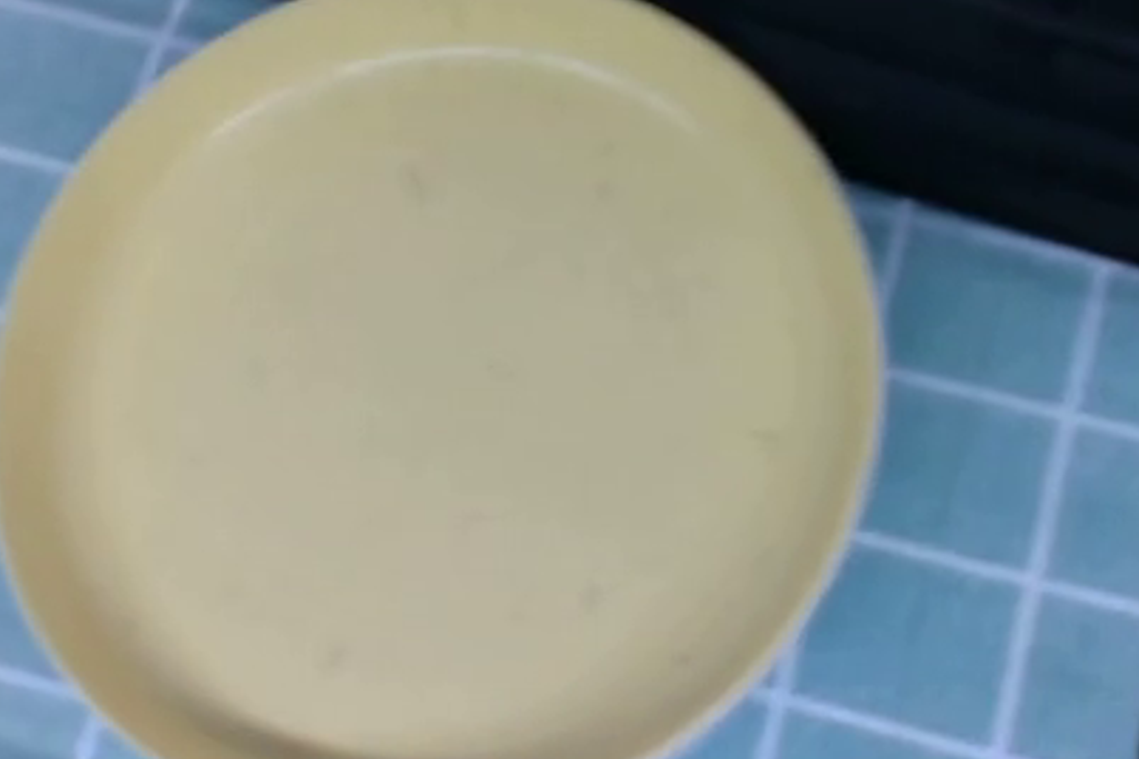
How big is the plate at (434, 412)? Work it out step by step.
True span ≈ 20.1 cm
Opposite edges: (89, 694), (781, 108)
Apparent span = sqrt((781 - 89)^2 + (694 - 108)^2) = 907 px
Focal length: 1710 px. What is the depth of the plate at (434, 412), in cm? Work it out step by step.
Depth = focal length * true span / apparent span = 1710 * 20.1 / 907 = 37.9 cm
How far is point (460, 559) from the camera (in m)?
0.39
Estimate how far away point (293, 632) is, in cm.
38.4
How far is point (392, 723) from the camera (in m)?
0.38
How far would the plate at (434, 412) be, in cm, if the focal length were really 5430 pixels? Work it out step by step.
Depth = focal length * true span / apparent span = 5430 * 20.1 / 907 = 120.3 cm
